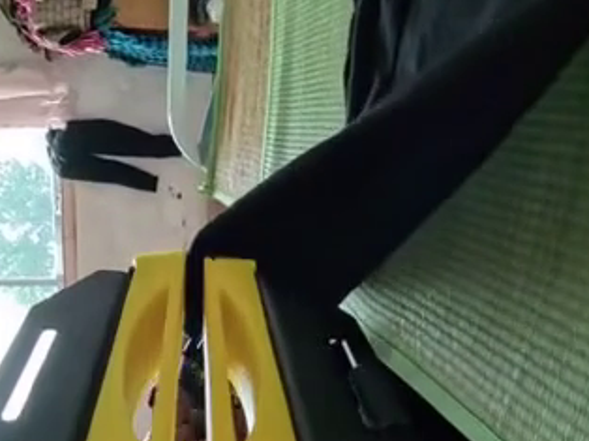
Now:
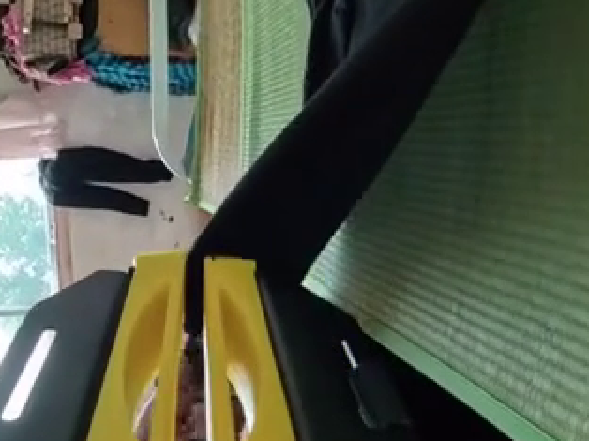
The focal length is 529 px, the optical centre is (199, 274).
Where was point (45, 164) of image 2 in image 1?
[54, 134]
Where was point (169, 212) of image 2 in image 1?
[178, 189]
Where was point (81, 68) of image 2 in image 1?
[94, 39]
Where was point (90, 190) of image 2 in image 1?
[99, 163]
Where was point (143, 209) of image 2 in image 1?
[151, 184]
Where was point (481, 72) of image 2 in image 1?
[584, 103]
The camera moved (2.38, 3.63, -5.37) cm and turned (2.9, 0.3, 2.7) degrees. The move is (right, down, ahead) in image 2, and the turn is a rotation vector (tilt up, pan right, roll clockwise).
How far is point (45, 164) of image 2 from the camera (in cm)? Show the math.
Match in image 1: (54, 134)
Lens distortion: too large to triangulate
Depth: about 351.3 cm
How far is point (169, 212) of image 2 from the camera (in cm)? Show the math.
Match in image 1: (178, 189)
Lens distortion: small
Corrected for the turn = (178, 189) rotated by (-2.9, -0.3, -2.7) degrees = (172, 217)
Parallax in y = 217 - 212 = 5 px, too small to triangulate
Depth: about 369.7 cm
